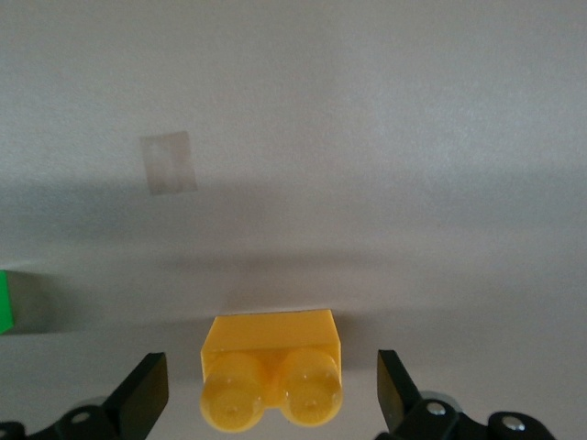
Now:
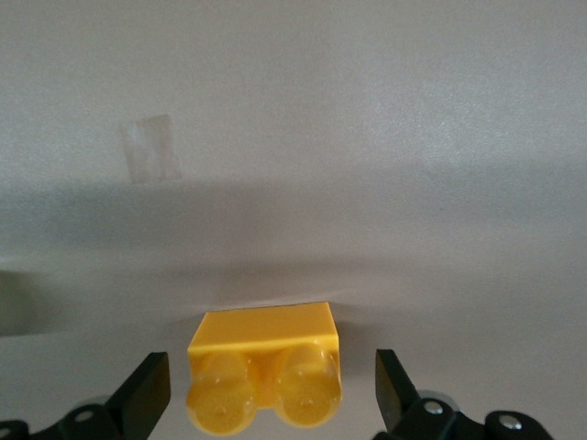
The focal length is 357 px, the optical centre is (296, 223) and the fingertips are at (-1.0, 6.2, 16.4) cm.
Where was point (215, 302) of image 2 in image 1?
[225, 307]
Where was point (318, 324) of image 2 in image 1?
[321, 331]
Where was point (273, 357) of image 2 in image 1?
[279, 360]
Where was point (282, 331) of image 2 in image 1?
[287, 336]
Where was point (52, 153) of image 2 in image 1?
[77, 164]
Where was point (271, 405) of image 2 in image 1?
[277, 405]
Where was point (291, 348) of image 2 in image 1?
[296, 352]
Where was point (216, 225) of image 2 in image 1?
[228, 234]
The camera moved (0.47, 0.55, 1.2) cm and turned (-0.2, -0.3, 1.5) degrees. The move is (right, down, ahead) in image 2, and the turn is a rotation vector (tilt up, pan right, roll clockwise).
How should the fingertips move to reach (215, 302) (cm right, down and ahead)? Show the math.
In image 1: (225, 307)
Lens distortion: small
Corrected for the turn = (225, 307) rotated by (0.2, 0.3, -1.5) degrees = (229, 307)
Parallax in x = 229 - 215 = 14 px
Pixels from centre = 229 - 296 = -67 px
Depth = (focal length * move right - pixels from centre * move ahead) / parallax = (357 * 0.47 - (-67) * 1.2) / 14 = (167.79 - (-80.4)) / 14 = 248.19 / 14 = 17.7 cm
Right of the camera = (x - centre x) * depth / focal length = (215 - 296) * 17.7 / 357 = -4.0 cm
Down from the camera = (y - centre y) * depth / focal length = (302 - 223) * 17.7 / 357 = 3.9 cm
From the fingertips = (right, down, depth) - fingertips = (-4.0, 3.9, 17.7) - (-1.0, 6.2, 16.4) = (-3.0, -2.3, 1.3) cm
If I closed now, would that point be between the fingertips? no
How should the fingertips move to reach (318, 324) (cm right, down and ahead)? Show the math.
In image 1: (321, 331)
Lens distortion: small
Corrected for the turn = (321, 331) rotated by (0.2, 0.3, -1.5) degrees = (326, 329)
Parallax in x = 326 - 318 = 8 px, too small to triangulate
Depth by eye: about 16.1 cm
Right of the camera = (x - centre x) * depth / focal length = (318 - 296) * 16.1 / 357 = 1.0 cm
Down from the camera = (y - centre y) * depth / focal length = (324 - 223) * 16.1 / 357 = 4.6 cm
From the fingertips = (right, down, depth) - fingertips = (1.0, 4.6, 16.1) - (-1.0, 6.2, 16.4) = (2.0, -1.6, -0.3) cm
If I closed now, would that point be between the fingertips? maybe
